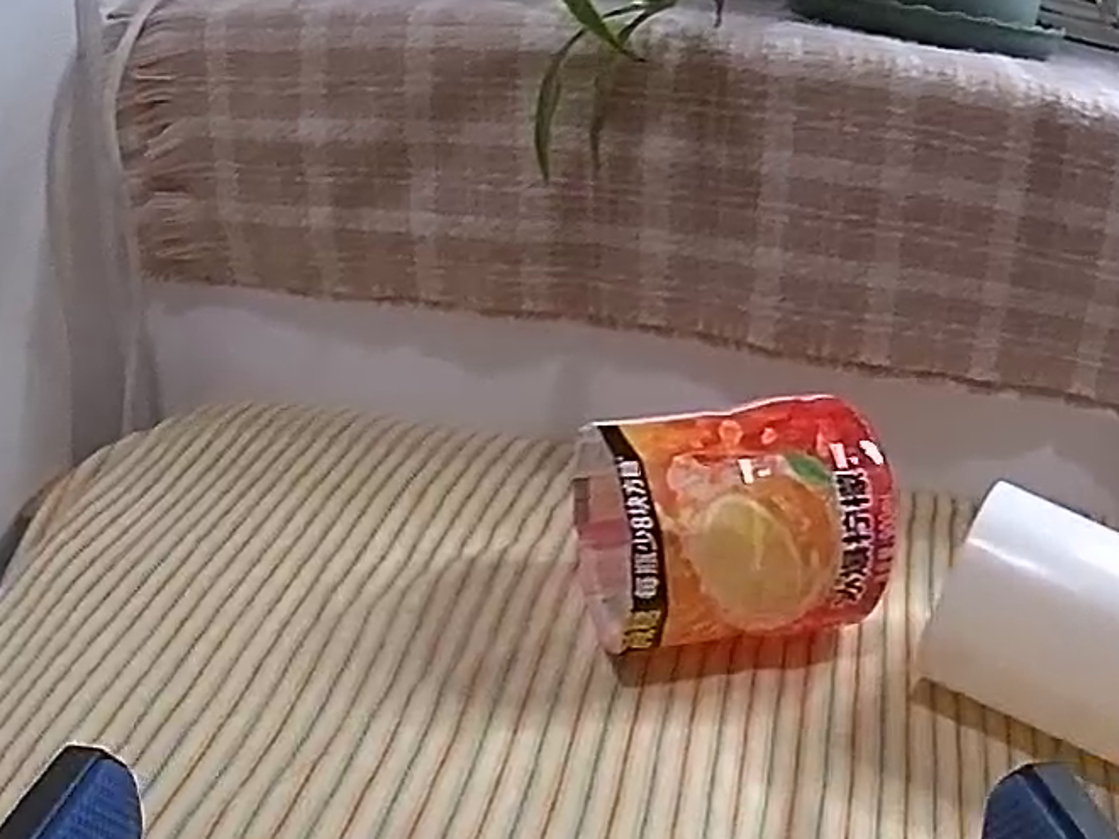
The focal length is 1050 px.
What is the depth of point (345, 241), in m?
0.454
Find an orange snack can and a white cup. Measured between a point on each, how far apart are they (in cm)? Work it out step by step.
Orange snack can: pixel (750, 521), depth ≈ 32.6 cm
White cup: pixel (1070, 627), depth ≈ 29.7 cm
Gap in the image plane ≈ 10.5 cm
Depth gap = 32.6 - 29.7 = 2.9 cm
Distance = √(gap in the image plane² + depth gap²) = √(10.5² + 2.9²) = 10.9 cm
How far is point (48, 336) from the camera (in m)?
0.456
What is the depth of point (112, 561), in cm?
39.2
